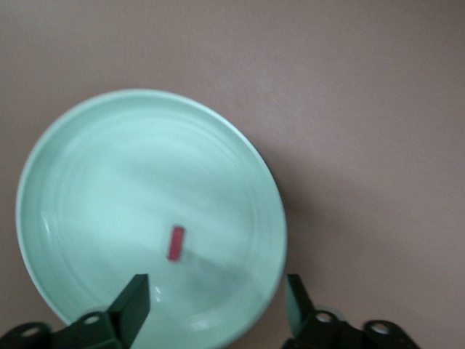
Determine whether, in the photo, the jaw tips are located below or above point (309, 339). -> above
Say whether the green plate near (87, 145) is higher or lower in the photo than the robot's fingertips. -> higher
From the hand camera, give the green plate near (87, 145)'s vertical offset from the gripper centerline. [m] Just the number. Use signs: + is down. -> -0.082
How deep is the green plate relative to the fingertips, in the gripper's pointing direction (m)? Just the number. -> 0.049
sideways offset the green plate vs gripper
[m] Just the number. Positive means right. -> -0.098
